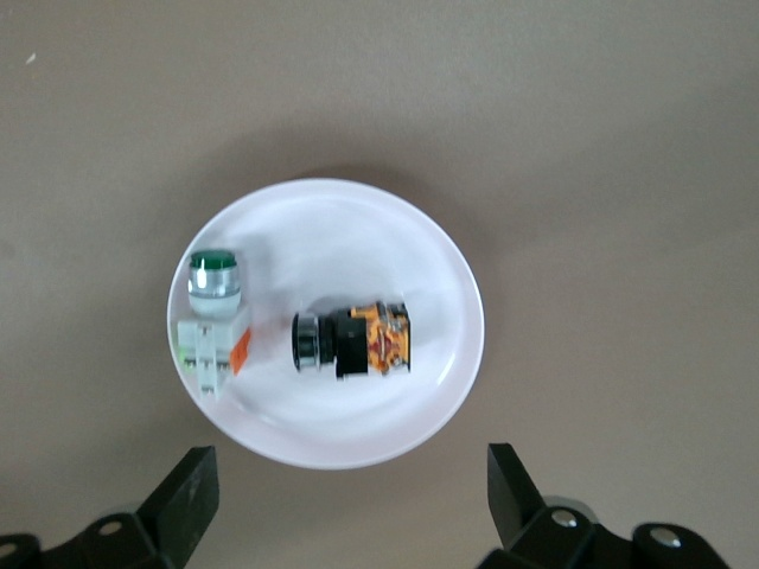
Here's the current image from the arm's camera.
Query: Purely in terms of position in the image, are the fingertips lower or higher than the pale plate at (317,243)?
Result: lower
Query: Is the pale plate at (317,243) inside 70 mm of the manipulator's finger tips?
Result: no
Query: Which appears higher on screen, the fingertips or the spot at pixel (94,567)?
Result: the fingertips
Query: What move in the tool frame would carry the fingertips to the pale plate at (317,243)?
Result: left 26 mm, then up 72 mm, then forward 116 mm
